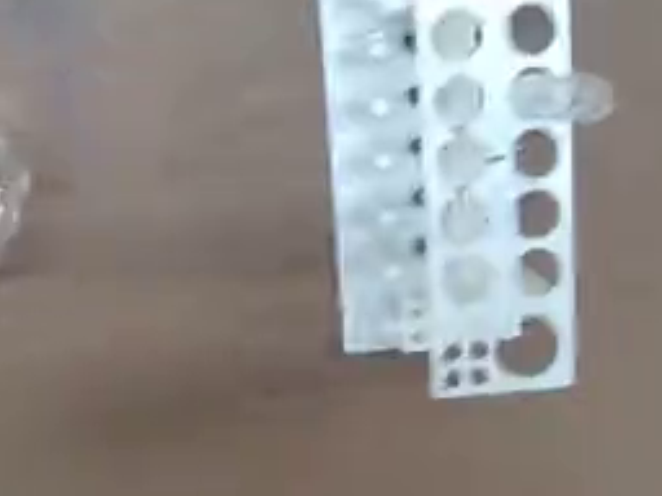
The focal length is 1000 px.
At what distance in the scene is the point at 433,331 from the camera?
1.597 feet

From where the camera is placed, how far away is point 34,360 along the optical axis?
1.810 feet

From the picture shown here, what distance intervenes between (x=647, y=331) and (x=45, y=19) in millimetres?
385

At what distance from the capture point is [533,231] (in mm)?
494

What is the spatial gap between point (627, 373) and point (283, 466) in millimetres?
209

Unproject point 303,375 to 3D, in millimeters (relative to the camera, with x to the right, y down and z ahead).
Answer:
(-17, 74, 578)

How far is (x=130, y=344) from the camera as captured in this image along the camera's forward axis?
55.9 cm

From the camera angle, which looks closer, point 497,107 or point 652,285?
point 497,107

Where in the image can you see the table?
(148, 455)

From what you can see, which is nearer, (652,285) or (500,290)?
(500,290)

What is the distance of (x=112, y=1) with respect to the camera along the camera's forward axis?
0.528 metres

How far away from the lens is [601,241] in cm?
59.2

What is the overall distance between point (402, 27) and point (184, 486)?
0.287m

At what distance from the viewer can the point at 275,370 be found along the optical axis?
574 mm

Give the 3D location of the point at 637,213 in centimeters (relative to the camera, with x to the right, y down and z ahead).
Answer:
(17.2, -1.9, 59.3)

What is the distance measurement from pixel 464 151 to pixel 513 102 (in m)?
0.030

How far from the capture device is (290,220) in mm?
562

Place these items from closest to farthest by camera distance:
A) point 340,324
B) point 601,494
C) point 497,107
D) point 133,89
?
point 497,107, point 133,89, point 340,324, point 601,494
